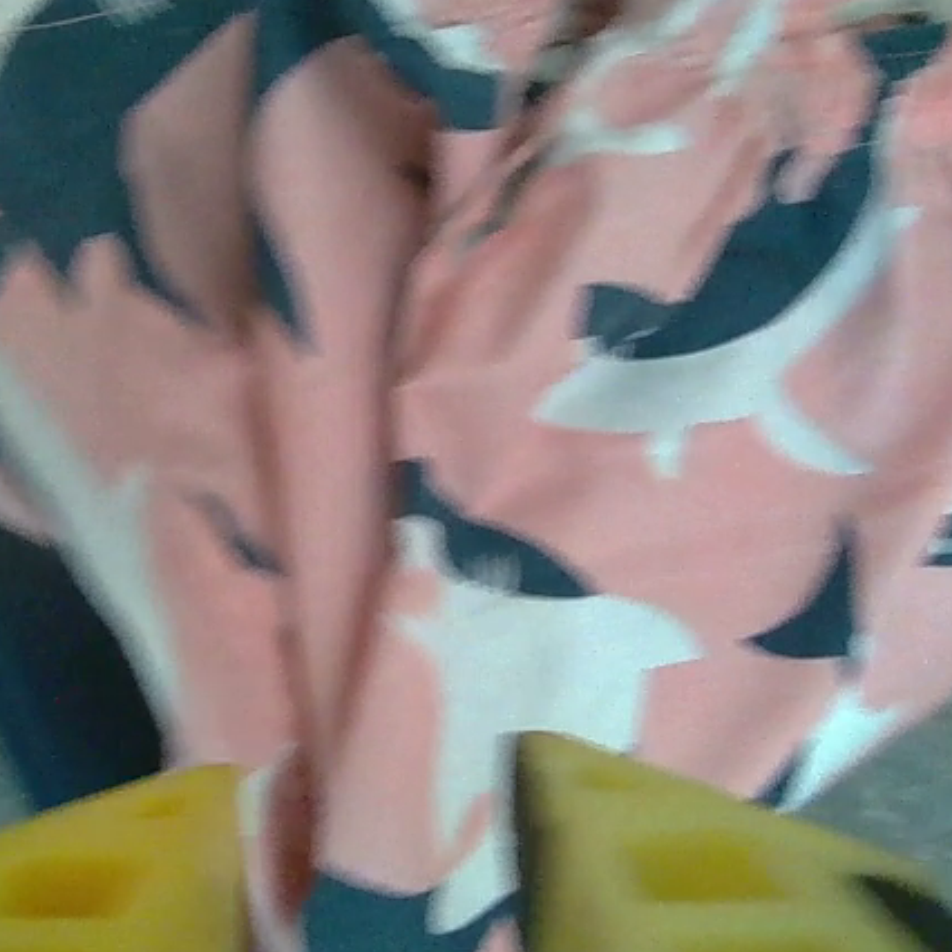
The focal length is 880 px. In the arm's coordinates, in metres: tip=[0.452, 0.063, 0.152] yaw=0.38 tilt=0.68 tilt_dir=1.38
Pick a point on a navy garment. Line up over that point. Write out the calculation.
Navy garment: at (41, 658)
Spot straight below the gripper: (235, 698)
Gap right in the image ≈ -0.028 m
Gap up in the image ≈ 0.002 m
Image right, in the arm's axes = (cos(yaw), sin(yaw)) = (cos(0.38), sin(0.38)) = (0.929, 0.371)
Image up, in the arm's axes = (-sin(yaw), cos(yaw)) = (-0.371, 0.929)
Move = gap right × image right + gap up × image up = -0.028 × (0.929, 0.371) + 0.002 × (-0.371, 0.929) = (-0.027, -0.009) m
Goal = tip + move = (0.452, 0.063) + (-0.027, -0.009) = (0.425, 0.054) m
Length of the move = √((-0.027)² + (-0.009)²) = 0.028 m
Lined up to begin with (within 0.02 m)? 0.028 ≥ 0.02, so no
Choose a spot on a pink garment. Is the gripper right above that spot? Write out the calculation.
Pink garment: at (553, 365)
Spot straight below the gripper: (235, 698)
Gap right in the image ≈ 0.060 m
Gap up in the image ≈ 0.060 m
Image right, in the arm's axes = (cos(yaw), sin(yaw)) = (cos(0.38), sin(0.38)) = (0.929, 0.371)
Image up, in the arm's axes = (-sin(yaw), cos(yaw)) = (-0.371, 0.929)
Move = gap right × image right + gap up × image up = 0.060 × (0.929, 0.371) + 0.060 × (-0.371, 0.929) = (0.033, 0.078) m
Goal = tip + move = (0.452, 0.063) + (0.033, 0.078) = (0.485, 0.141) m
Length of the move = √(0.033² + 0.078²) = 0.085 m
Lined up (within 0.02 m)? 0.085 ≥ 0.02, so no
